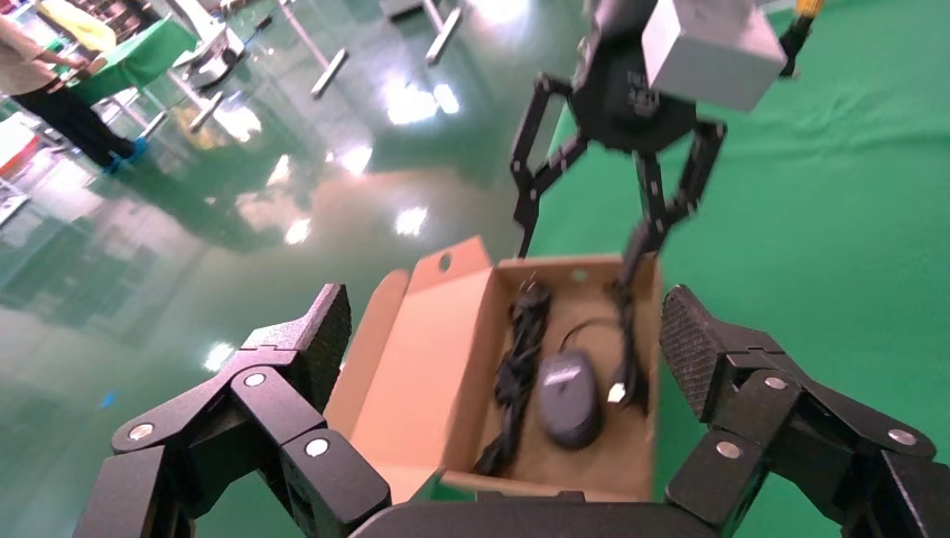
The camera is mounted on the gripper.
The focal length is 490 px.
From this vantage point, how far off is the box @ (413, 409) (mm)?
568 millimeters
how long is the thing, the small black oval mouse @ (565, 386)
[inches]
3.6 inches
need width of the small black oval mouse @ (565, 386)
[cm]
5.5 centimeters
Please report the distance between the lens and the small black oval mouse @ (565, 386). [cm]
46.9 centimeters
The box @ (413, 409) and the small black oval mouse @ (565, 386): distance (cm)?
19.3 centimeters
